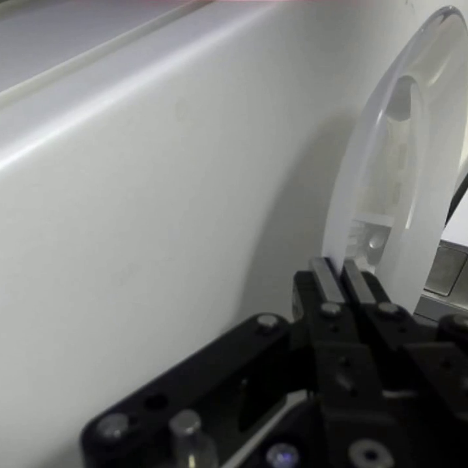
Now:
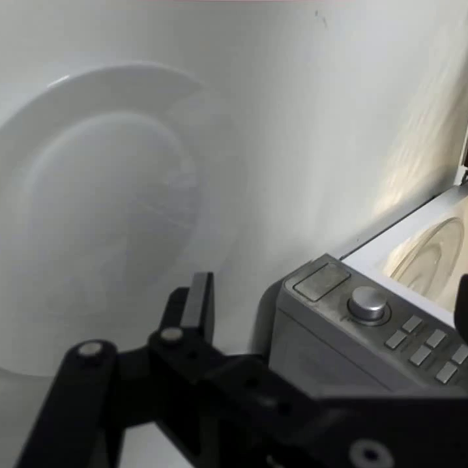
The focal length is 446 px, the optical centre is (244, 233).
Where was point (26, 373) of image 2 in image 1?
out of view
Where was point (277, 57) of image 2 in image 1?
[382, 62]
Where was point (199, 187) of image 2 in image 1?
hidden
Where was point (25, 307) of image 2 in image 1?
hidden
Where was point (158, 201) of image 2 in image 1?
[307, 261]
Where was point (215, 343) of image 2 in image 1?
hidden
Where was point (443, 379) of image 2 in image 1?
out of view
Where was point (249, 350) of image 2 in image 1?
hidden
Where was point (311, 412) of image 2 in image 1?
on the gripper
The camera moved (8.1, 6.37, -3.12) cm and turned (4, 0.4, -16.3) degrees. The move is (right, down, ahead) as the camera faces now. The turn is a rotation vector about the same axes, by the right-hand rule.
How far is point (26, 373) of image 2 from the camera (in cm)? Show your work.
Match in image 1: out of view, so can't triangulate
Depth ≈ 27.1 cm
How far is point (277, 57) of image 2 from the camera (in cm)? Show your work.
Match in image 1: (382, 62)
Lens distortion: small
Without the rotation = (382, 62) rotated by (-4, -0.4, 16.3) degrees = (413, 140)
Shift in x = 413 − 277 = 136 px
Pixels from centre = 413 − 244 = 169 px
Depth = (focal length × move right − pixels from centre × move ahead) / shift = (446 × 8.1 − 169 × (-3.12)) / 136 = (3612.6 − (-527.28)) / 136 = 4139.88 / 136 = 30.4 cm
